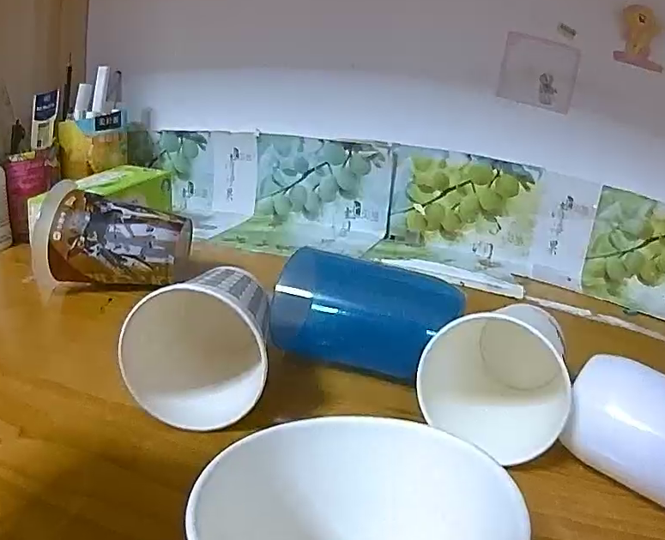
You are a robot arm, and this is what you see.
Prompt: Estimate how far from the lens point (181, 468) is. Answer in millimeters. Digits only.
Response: 216

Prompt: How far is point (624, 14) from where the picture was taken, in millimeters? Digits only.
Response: 406

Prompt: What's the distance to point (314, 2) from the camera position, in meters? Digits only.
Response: 0.51

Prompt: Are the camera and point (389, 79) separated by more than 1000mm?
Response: No.

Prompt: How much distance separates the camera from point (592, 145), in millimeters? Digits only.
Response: 456

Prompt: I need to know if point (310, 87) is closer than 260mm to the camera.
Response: No.

